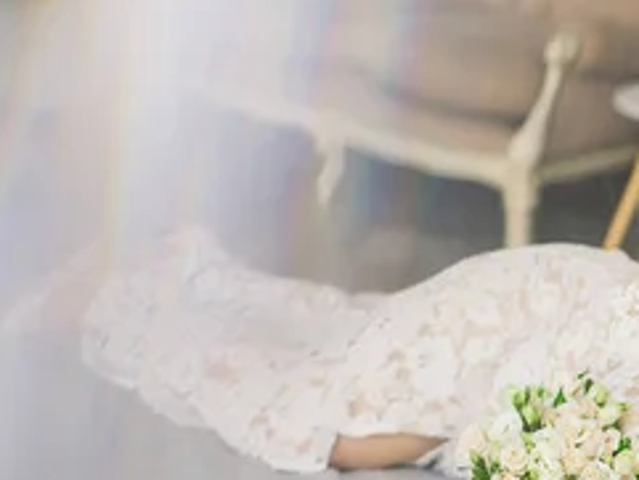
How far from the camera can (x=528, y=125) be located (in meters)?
3.31

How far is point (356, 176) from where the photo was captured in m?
3.30

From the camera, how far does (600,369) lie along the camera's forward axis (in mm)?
2037

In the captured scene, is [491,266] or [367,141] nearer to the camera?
[491,266]

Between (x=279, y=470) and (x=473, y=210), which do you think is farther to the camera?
(x=473, y=210)

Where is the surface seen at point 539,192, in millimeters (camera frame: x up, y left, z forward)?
(93, -428, 3371)

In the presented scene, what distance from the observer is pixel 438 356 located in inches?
89.5

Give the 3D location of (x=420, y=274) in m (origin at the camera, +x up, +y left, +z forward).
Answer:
(-0.07, -0.19, 3.35)

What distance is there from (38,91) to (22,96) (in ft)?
0.16

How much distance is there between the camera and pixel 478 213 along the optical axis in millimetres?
3370

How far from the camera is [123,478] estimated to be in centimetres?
211

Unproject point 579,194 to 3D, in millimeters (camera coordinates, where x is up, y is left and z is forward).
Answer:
(89, -512, 3407)

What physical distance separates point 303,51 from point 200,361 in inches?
37.3

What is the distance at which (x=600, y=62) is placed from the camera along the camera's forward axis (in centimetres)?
338

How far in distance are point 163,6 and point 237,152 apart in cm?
52

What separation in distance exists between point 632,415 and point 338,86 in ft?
5.34

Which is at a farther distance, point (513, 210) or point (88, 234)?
point (513, 210)

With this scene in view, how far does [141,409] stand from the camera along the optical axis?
2.33m

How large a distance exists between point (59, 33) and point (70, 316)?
35 cm

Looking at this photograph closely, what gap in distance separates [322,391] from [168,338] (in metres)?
0.26

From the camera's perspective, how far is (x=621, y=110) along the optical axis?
3335 millimetres
